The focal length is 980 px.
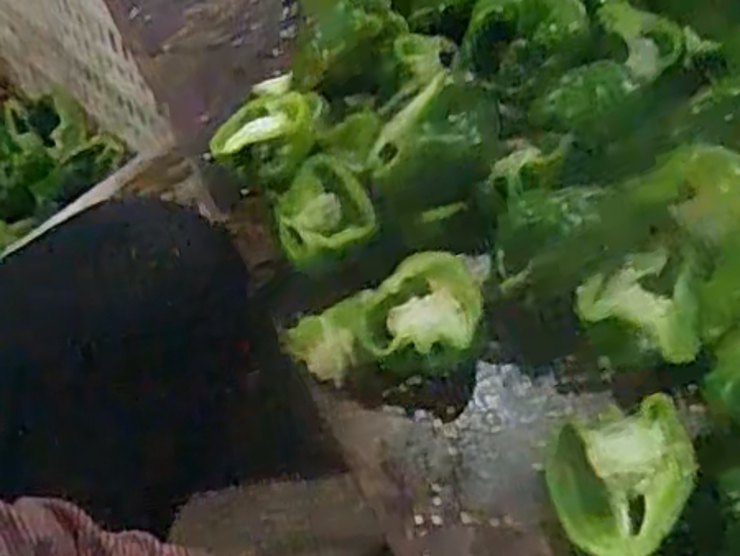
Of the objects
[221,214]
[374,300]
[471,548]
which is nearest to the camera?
[471,548]

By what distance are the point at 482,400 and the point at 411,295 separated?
0.202 feet

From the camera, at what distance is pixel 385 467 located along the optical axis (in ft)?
1.508

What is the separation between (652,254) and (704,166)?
0.168 ft

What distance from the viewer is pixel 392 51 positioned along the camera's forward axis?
0.543 meters

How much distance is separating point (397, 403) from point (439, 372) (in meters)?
0.026

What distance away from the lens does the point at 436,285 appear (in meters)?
0.470

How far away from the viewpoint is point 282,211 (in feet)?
1.628

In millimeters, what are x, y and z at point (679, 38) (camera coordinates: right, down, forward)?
(168, -129, 550)

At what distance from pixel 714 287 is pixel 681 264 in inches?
0.73

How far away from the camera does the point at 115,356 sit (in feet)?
1.790

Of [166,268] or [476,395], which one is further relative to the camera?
[166,268]

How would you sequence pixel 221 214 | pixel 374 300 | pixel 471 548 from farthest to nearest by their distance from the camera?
pixel 221 214
pixel 374 300
pixel 471 548

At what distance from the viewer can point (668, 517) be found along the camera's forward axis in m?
0.415

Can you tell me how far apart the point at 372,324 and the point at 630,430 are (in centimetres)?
12.8

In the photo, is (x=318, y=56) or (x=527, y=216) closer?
(x=527, y=216)

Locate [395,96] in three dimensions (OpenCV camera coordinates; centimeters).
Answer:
(1.4, -9.9, 54.0)

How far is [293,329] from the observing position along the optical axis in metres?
0.489

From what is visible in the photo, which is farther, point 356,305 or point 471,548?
point 356,305

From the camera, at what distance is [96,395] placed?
21.65 inches

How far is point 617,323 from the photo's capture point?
473 mm

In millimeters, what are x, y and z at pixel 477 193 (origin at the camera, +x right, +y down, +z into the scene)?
(56, -44, 518)

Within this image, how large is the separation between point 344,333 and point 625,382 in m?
0.135
